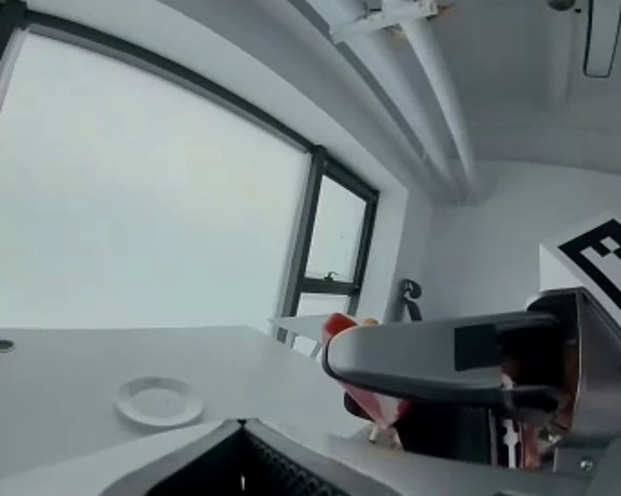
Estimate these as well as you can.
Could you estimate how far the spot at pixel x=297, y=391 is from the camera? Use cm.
55.1 cm

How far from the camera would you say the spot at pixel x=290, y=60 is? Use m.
1.082 m

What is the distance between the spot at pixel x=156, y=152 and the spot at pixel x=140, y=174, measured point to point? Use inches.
4.6 in

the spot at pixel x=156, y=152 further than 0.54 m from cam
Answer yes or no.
Yes

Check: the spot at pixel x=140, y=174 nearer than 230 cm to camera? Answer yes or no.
Yes

